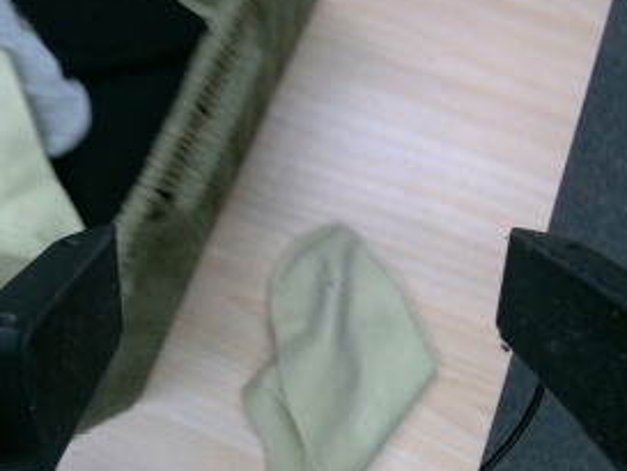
Which has the lower depth value, the spot at pixel 386,3 or the spot at pixel 49,113? Use a full sentence.
Comparing the spot at pixel 386,3 with the spot at pixel 49,113, the nearer to the camera is the spot at pixel 49,113.
please estimate depth for the spot at pixel 432,10
[cm] Use a full sentence.
The spot at pixel 432,10 lies at roughly 29.6 cm from the camera.
How far back from the lens is the spot at pixel 276,292, in cm? Use a full sentence.
In camera coordinates, the spot at pixel 276,292 has a depth of 26.4 cm.
